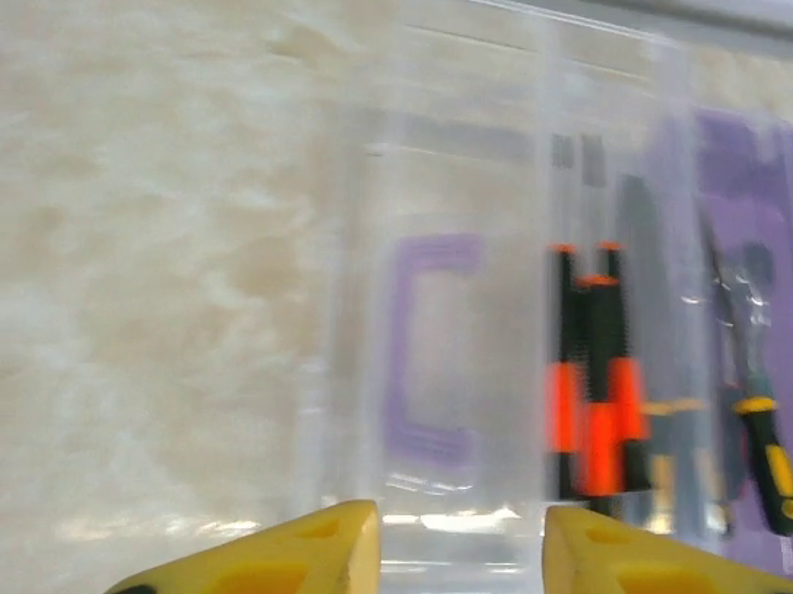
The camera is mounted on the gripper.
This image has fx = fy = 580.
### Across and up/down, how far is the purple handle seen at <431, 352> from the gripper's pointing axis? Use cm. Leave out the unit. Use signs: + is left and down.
(1.7, 8.3)

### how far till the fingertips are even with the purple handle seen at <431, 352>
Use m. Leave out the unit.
0.211

